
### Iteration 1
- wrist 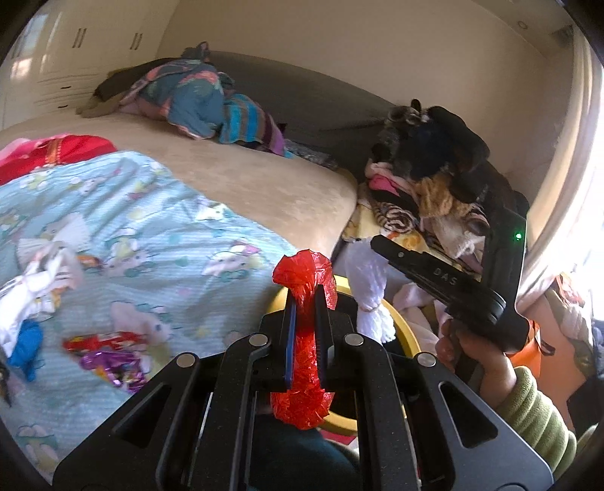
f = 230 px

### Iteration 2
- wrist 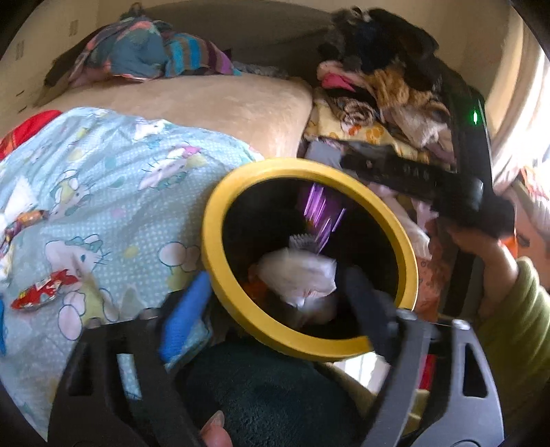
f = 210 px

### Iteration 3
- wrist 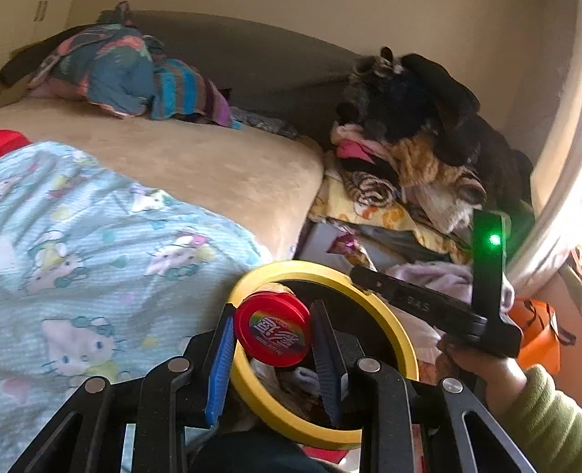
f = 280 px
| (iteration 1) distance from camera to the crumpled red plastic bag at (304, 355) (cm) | 12 |
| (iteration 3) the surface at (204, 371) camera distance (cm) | 7 |
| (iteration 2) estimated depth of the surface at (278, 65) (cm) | 118 |
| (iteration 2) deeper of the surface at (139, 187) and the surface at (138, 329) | surface at (139, 187) |
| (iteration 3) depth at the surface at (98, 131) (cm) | 72 |
